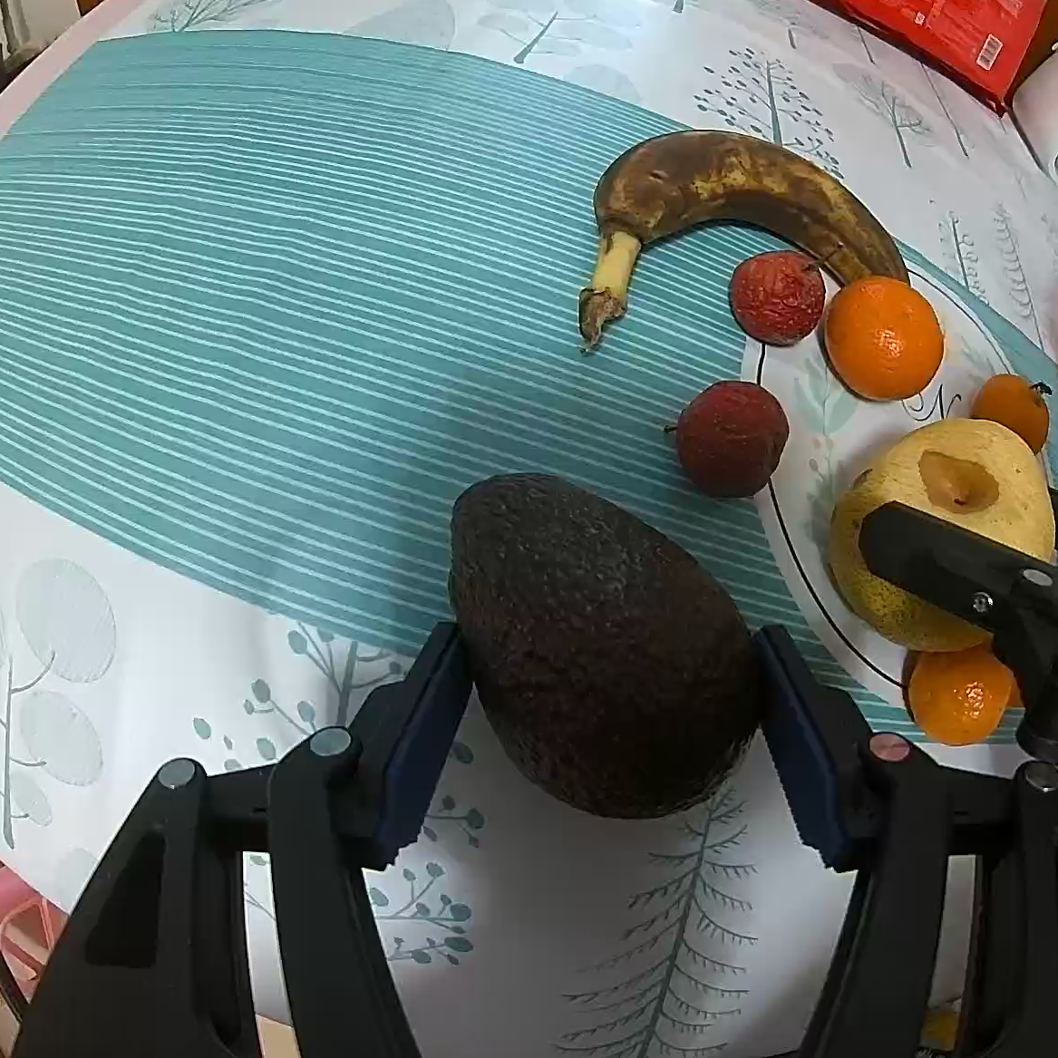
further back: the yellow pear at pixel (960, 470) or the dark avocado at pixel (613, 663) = yellow pear
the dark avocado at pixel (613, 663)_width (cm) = 5.2
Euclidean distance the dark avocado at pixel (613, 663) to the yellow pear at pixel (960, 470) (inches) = 4.2
